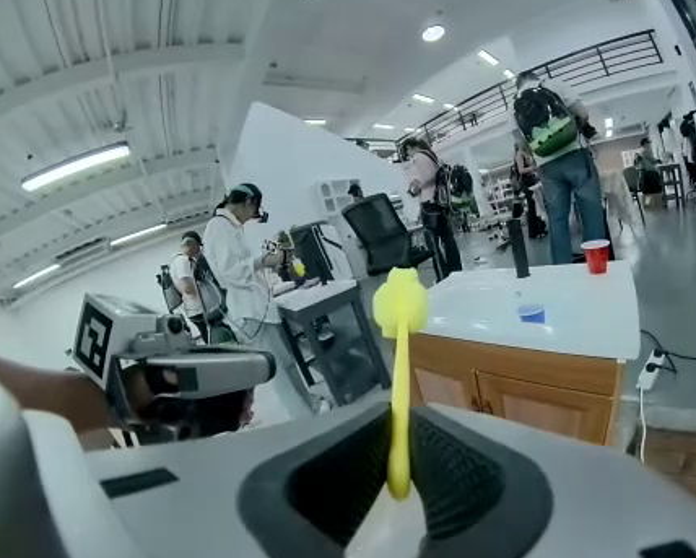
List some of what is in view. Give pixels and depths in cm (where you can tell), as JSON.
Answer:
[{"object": "brush", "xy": [399, 344]}, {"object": "blue cup", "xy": [530, 313], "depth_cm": 45.3}]

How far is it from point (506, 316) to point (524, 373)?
0.527ft

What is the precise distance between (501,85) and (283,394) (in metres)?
6.73

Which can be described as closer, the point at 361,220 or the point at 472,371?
the point at 472,371

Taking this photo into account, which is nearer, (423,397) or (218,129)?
(423,397)

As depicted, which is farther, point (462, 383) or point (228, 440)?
point (462, 383)

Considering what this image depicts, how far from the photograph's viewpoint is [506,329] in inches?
16.22

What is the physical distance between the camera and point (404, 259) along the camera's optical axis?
1775 millimetres

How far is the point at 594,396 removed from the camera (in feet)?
0.83

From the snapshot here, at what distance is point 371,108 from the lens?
5021mm

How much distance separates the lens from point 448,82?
15.082 ft

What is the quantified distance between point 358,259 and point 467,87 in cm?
504.2

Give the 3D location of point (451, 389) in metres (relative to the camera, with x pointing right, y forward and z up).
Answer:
(0.260, 0.565, -0.293)

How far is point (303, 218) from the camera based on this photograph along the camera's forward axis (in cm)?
388.0

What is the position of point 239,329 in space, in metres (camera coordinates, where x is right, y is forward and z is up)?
(-0.565, 1.251, -0.255)

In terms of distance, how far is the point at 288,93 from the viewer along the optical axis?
13.326 feet

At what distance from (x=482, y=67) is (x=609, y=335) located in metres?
6.61

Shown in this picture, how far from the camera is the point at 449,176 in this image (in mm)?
1905
